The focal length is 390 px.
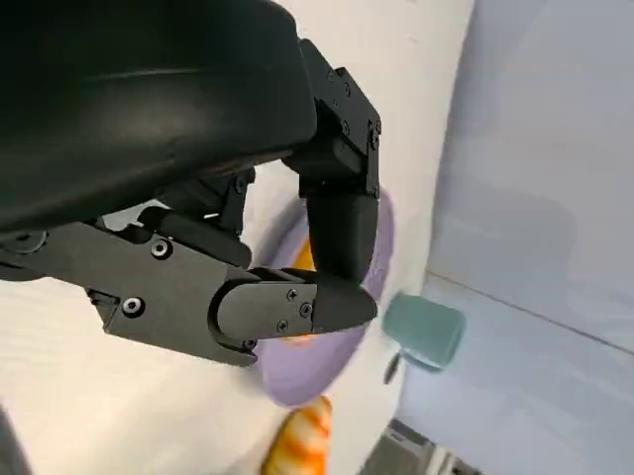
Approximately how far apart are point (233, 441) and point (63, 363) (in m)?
0.189

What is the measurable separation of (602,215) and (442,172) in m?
0.196

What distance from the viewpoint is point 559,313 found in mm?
517

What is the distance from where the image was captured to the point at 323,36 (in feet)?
0.854

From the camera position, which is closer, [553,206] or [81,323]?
[81,323]

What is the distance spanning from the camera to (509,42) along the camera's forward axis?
0.442 m

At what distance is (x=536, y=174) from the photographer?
0.474m

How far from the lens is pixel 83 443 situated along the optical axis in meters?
0.199

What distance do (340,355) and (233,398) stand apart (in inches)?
4.60

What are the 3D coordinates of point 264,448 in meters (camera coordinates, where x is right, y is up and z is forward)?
(-0.056, -0.205, 0.377)

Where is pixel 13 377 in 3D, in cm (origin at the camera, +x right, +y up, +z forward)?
(-12.8, -5.8, 15.9)

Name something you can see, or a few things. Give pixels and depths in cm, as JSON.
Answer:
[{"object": "mug", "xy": [427, 332], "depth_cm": 49.0}, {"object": "plate", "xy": [327, 366], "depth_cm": 37.1}]

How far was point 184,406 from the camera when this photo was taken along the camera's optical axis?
0.258m

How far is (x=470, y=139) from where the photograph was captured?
506 mm

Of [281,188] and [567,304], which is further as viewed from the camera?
[567,304]

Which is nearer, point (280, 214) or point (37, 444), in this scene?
point (37, 444)

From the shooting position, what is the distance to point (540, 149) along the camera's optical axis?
0.463 metres

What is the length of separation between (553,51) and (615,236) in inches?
8.72
